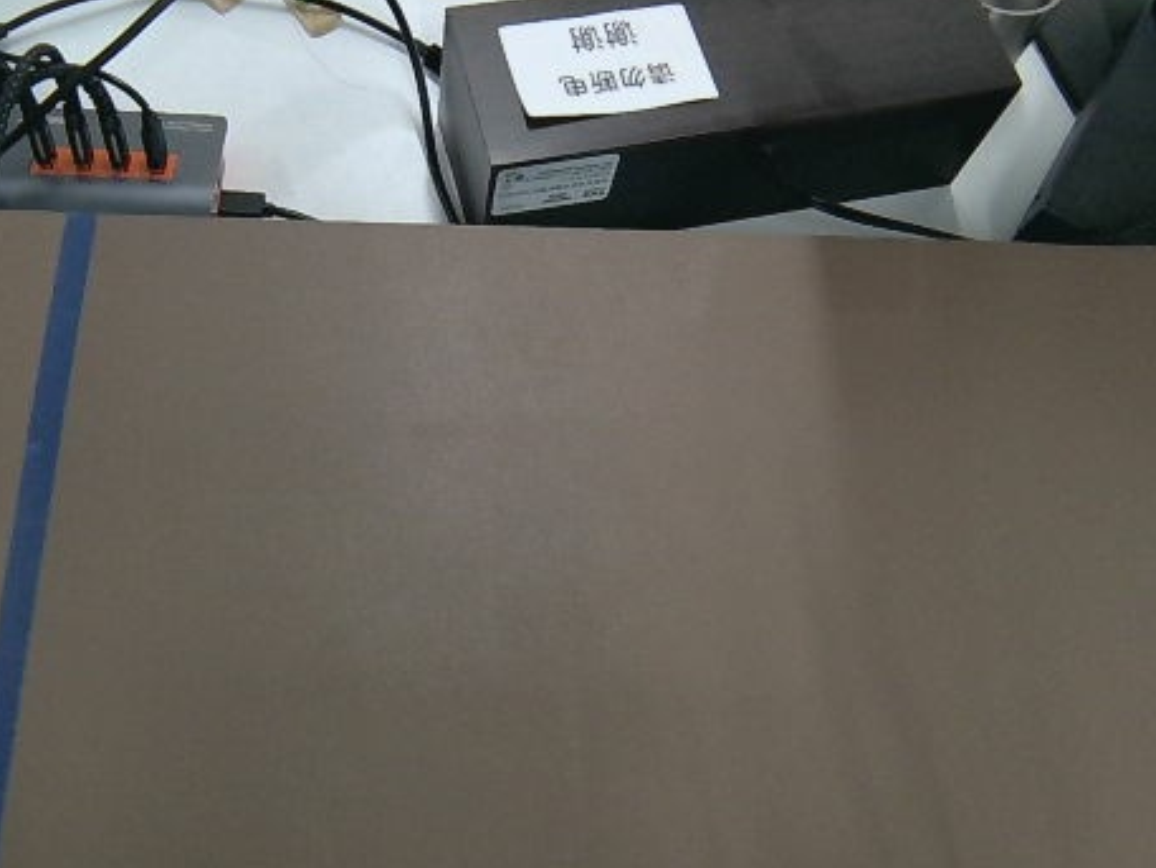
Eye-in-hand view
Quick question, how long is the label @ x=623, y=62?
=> The longest side of the label @ x=623, y=62 is approximately 78 mm.
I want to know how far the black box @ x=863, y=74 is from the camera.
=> The distance from the camera to the black box @ x=863, y=74 is 478 mm.
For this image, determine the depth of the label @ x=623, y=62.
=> The estimated depth of the label @ x=623, y=62 from the camera is 470 mm.
